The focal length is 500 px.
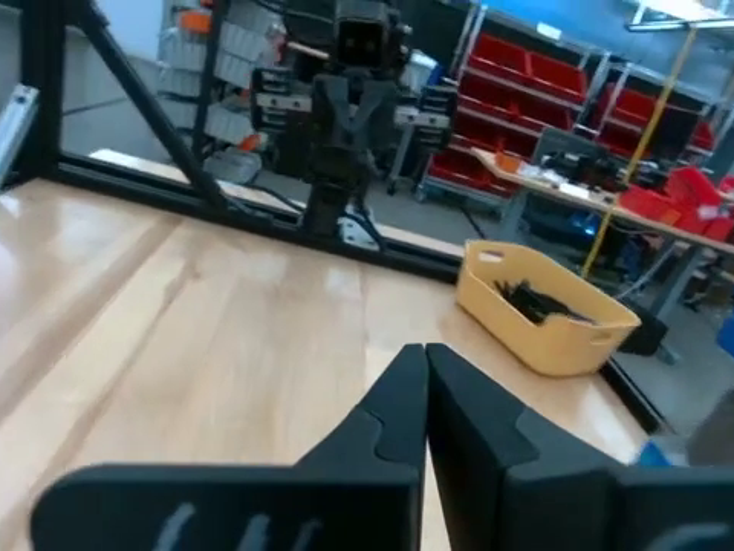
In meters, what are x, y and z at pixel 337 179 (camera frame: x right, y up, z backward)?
(-0.038, 0.122, -0.630)

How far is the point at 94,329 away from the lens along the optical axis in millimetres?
384

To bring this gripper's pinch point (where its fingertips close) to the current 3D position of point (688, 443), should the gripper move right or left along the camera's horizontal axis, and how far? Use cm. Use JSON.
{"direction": "right", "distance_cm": 23.3}

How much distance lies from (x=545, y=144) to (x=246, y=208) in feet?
8.07

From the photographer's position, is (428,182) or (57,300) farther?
(428,182)

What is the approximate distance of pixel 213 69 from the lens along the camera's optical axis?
2.39 metres

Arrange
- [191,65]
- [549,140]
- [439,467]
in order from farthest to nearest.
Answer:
[549,140] > [191,65] > [439,467]

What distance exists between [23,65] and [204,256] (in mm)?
296

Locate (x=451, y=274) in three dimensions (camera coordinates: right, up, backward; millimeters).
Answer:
(118, 1, -686)

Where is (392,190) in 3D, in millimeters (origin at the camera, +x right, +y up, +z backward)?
(228, 766, -4440)

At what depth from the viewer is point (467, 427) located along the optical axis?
6.9 cm

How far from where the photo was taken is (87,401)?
0.32 metres

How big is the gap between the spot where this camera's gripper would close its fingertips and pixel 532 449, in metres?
0.05

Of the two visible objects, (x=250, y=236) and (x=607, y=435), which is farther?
(x=250, y=236)

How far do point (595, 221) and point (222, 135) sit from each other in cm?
246.0

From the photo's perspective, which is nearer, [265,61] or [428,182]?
[265,61]

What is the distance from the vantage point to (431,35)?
13.460 ft

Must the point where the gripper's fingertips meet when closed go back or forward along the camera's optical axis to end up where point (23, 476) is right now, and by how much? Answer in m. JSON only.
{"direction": "forward", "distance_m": 0.152}

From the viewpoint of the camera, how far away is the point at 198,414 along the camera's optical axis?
338 millimetres

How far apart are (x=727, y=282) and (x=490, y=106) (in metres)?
2.38

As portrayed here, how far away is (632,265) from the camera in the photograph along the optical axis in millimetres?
3957

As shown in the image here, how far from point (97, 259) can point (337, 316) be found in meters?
0.24

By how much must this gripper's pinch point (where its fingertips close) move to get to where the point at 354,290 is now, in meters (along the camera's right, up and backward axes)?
(-0.027, 0.002, -0.476)

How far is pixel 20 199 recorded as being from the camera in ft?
1.78

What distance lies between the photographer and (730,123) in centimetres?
470.6

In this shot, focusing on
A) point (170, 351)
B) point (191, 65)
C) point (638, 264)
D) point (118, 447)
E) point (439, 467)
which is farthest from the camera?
point (638, 264)

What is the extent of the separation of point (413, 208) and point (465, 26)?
1568 millimetres
